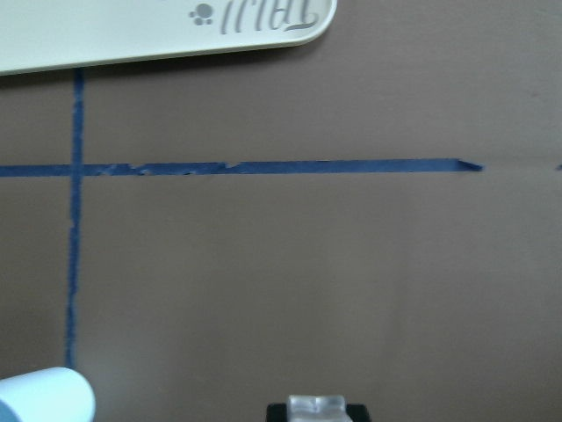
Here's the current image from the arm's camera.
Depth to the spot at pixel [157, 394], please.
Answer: around 32 cm
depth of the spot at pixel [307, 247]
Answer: around 31 cm
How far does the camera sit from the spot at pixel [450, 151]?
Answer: around 31 cm
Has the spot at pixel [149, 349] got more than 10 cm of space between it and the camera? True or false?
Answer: true
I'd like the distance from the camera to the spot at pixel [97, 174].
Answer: around 34 cm
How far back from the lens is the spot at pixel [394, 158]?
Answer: around 31 cm
